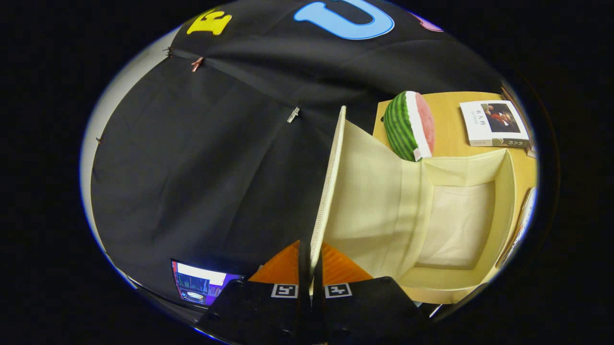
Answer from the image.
Query: Kindly provide the distance between the surface at (228, 206) and the watermelon-slice plush at pixel (405, 127).
Result: roughly 0.777 metres
Query: Is it the watermelon-slice plush at pixel (405, 127) or the surface at (303, 149) that's farther from the camera?
Result: the surface at (303, 149)
Query: How far do you reckon the surface at (215, 226) is from the surface at (303, 149)?
Result: roughly 0.659 metres
Query: The surface at (215, 226) vs the surface at (432, 101): how much deeper into the scene is the first?
Result: roughly 0.209 metres
Query: How far off is the surface at (228, 206) from whoever took this picture?
Result: roughly 0.654 metres
Query: From the camera, how far is the surface at (423, 120)?
Result: roughly 0.318 metres
